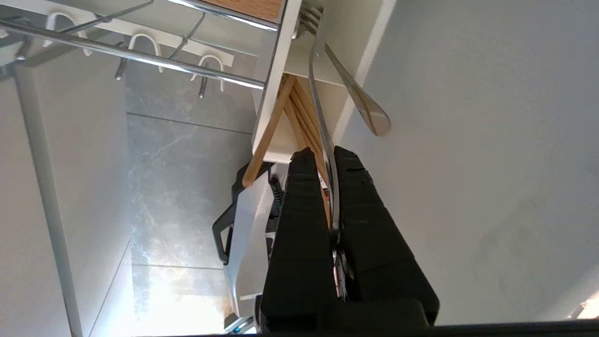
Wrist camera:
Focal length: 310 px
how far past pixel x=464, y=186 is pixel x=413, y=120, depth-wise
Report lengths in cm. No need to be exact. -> 4 cm
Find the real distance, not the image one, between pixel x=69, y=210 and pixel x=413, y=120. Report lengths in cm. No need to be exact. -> 57 cm
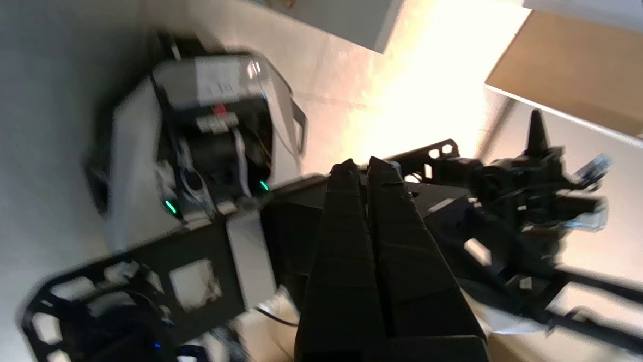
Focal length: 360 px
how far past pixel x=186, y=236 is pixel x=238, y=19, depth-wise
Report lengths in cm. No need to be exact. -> 53 cm
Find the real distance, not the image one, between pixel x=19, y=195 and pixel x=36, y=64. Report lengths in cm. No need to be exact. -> 35 cm
